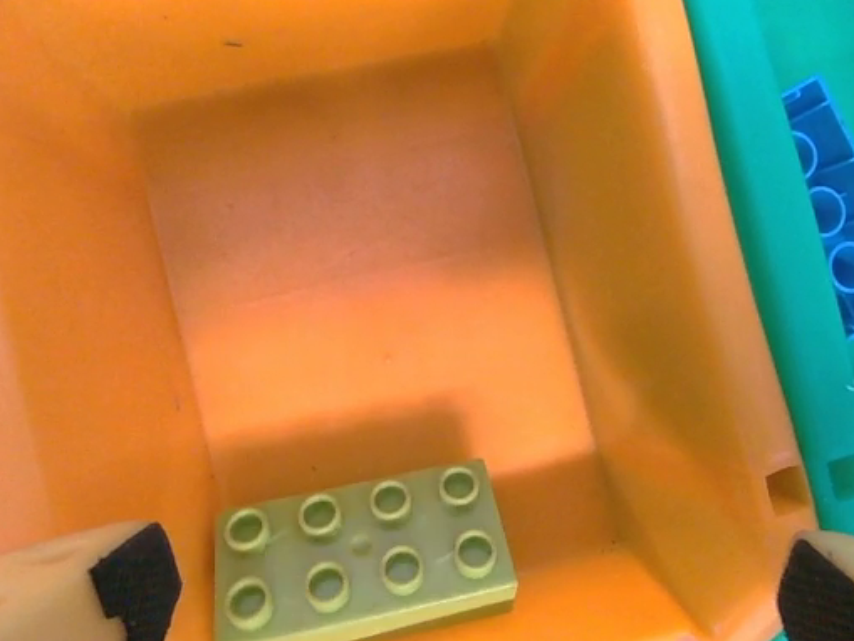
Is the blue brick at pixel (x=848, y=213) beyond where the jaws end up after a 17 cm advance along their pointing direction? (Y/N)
N
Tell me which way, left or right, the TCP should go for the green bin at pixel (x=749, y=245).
right
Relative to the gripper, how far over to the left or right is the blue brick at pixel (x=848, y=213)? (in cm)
right by 9.7
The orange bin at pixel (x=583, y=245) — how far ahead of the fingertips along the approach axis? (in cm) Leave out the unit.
7.7
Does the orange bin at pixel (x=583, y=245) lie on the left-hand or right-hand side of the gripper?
right
